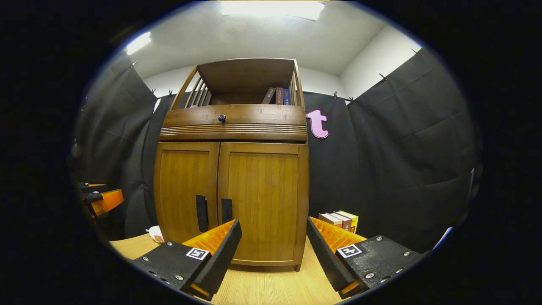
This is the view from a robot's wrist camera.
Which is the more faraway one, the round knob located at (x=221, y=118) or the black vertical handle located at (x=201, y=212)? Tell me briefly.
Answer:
That would be the round knob.
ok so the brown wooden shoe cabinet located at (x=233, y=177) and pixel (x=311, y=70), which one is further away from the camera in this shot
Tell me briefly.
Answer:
Pixel (x=311, y=70).
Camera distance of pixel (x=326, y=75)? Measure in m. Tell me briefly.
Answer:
It's about 1.991 m away.
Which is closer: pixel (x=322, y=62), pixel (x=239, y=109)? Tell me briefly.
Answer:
That would be pixel (x=239, y=109).
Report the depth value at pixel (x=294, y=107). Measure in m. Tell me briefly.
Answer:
Depth: 0.484 m.
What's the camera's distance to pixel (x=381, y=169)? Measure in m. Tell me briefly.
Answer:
Roughly 0.800 m.
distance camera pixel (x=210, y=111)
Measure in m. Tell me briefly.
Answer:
It's roughly 0.465 m from the lens.
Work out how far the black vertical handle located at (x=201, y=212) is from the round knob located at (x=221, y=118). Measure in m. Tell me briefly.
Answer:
0.363 m or so.
